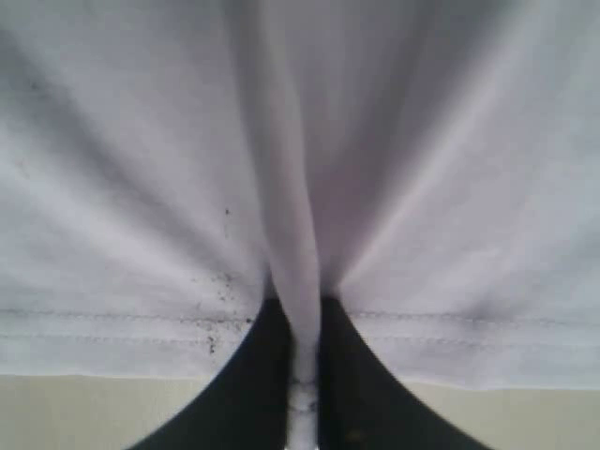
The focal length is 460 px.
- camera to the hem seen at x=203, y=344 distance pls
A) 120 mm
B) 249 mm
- A
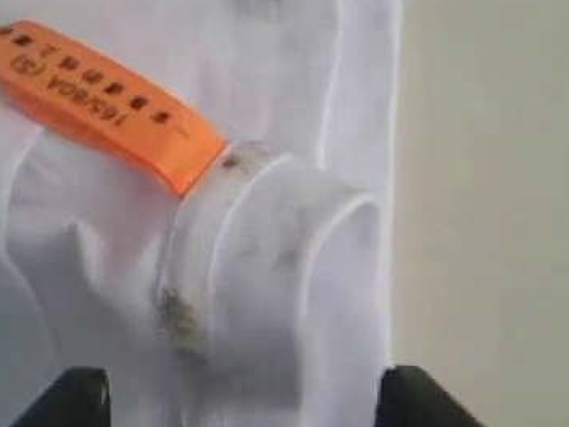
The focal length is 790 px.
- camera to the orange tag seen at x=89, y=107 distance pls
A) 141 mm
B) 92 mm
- A
